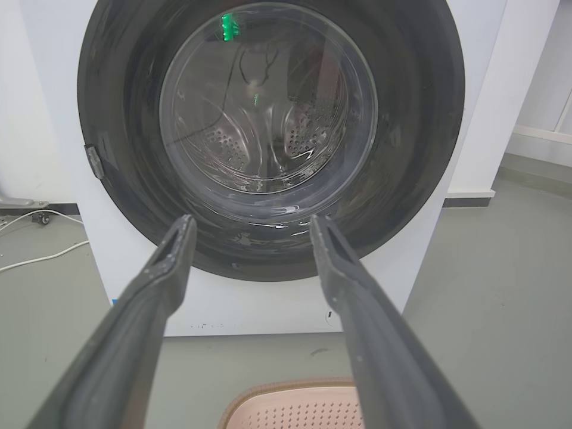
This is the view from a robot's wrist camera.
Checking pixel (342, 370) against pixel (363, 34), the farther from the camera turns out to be pixel (342, 370).
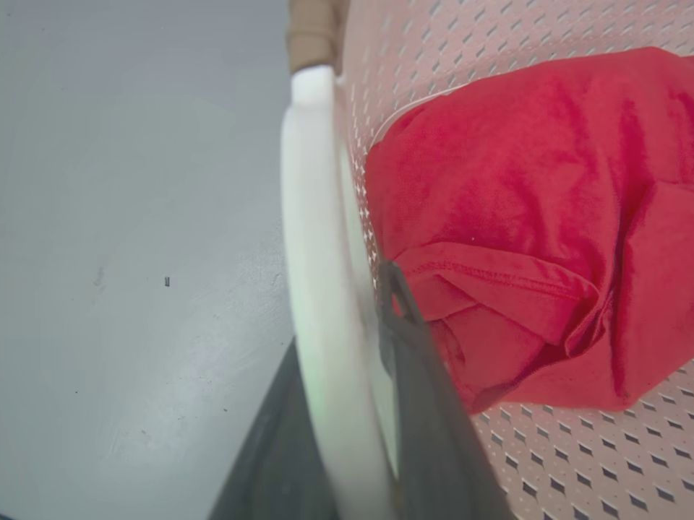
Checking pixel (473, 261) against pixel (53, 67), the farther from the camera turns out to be pixel (53, 67).
